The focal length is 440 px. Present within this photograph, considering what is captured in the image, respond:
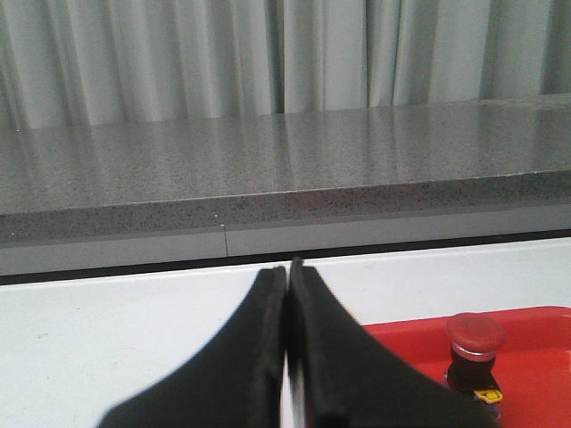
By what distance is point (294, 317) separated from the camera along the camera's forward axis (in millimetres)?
103

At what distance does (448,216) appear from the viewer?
57.7 cm

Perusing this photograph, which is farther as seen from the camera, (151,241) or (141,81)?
(141,81)

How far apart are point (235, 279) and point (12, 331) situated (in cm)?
24.2

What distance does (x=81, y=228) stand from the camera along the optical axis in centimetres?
54.6

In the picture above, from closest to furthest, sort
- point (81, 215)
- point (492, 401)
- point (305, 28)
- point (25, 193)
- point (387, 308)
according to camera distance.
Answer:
point (492, 401)
point (387, 308)
point (81, 215)
point (25, 193)
point (305, 28)

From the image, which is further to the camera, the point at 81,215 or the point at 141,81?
the point at 141,81

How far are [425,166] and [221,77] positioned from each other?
1.884 feet

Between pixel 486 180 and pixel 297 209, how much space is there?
0.24m

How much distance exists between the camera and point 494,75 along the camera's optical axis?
3.373ft

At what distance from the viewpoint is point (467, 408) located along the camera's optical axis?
6.0cm

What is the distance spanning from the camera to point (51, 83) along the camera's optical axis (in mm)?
1028

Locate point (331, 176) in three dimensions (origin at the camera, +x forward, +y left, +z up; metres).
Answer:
(0.586, -0.061, 0.023)

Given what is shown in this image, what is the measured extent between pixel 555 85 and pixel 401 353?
36.55 inches

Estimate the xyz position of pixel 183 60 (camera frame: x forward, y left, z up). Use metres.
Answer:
(1.015, 0.238, 0.309)

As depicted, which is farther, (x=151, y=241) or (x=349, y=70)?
(x=349, y=70)

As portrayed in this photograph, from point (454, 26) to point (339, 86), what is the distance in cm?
29.1

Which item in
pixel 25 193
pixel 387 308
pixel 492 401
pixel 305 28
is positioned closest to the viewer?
pixel 492 401

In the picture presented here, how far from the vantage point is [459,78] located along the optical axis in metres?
1.04

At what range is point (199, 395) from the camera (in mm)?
64

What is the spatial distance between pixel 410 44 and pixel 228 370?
1046mm

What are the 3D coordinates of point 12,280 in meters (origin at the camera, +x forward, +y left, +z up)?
(0.569, 0.353, -0.111)

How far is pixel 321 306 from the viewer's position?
96mm
